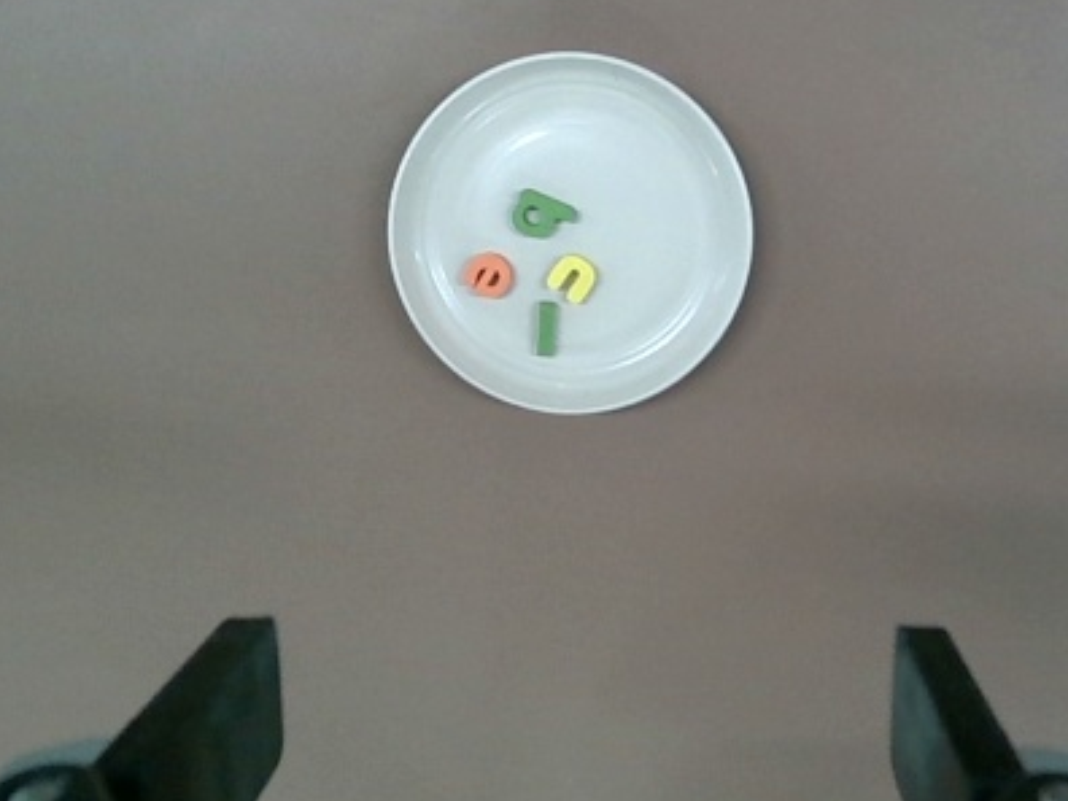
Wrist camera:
From the image, the width of the beige plate at 664,152 is estimated at 0.20 m.
The camera sees the beige plate at 664,152 at a depth of 0.58 m.
